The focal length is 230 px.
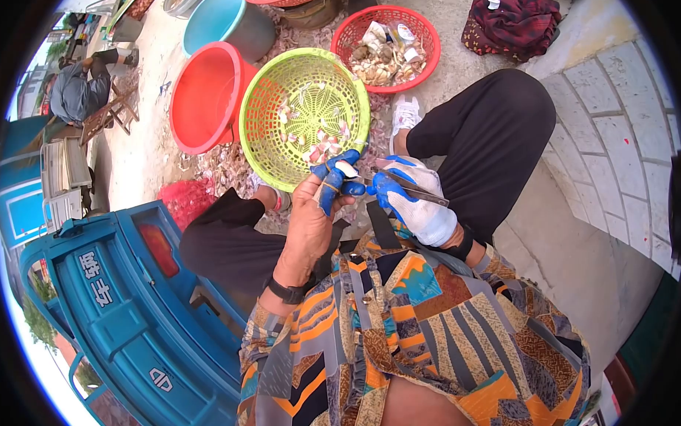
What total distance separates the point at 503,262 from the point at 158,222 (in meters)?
0.97

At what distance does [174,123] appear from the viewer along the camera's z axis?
0.64 meters

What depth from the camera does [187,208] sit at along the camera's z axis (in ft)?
3.03

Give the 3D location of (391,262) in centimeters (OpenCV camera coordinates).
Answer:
(6.7, 6.6, 29.2)

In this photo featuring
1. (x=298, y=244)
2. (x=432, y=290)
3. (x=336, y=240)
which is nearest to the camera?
(x=432, y=290)

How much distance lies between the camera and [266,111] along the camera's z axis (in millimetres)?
575

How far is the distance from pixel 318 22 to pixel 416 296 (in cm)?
97.9

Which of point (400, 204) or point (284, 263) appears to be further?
point (284, 263)

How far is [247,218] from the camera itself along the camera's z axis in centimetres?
65.5

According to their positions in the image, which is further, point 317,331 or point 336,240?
point 336,240

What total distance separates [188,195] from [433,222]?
1.09 m

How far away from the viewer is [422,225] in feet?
0.92

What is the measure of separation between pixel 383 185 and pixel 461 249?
148 millimetres

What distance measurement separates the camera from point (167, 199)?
0.97m

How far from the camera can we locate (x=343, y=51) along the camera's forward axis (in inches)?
25.50

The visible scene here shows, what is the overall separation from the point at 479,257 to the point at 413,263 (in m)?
0.11

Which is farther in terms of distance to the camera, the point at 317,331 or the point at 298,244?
the point at 298,244

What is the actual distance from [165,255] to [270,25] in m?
1.00

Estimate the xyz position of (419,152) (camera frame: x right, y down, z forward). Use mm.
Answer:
(191, -145, 515)

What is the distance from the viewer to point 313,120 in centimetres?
56.6

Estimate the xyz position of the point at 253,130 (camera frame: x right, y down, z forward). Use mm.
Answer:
(-236, -224, 561)

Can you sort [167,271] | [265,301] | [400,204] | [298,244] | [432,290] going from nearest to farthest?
[432,290]
[400,204]
[298,244]
[265,301]
[167,271]

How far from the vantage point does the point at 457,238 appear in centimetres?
28.7
